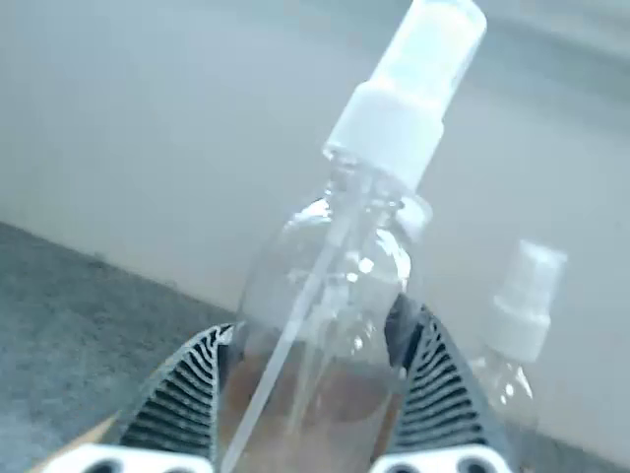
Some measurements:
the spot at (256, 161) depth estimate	31.7 cm
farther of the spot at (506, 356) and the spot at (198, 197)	the spot at (198, 197)
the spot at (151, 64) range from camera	31.3 cm
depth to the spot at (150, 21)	30.6 cm
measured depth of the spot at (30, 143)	34.2 cm
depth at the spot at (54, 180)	34.5 cm
